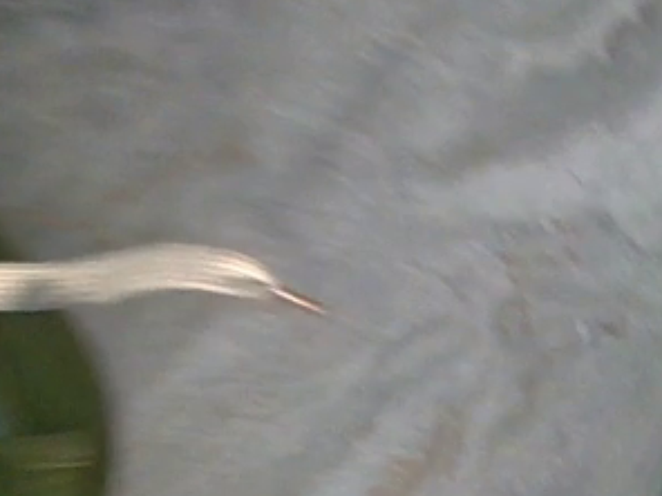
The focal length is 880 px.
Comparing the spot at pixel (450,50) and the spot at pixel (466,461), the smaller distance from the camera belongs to the spot at pixel (466,461).
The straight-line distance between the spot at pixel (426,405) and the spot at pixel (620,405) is 84 mm.
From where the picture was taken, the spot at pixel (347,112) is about 299 mm away.
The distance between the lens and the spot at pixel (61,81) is 256 mm.
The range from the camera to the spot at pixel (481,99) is 328 mm.
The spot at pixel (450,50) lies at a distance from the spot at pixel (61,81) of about 144 mm.
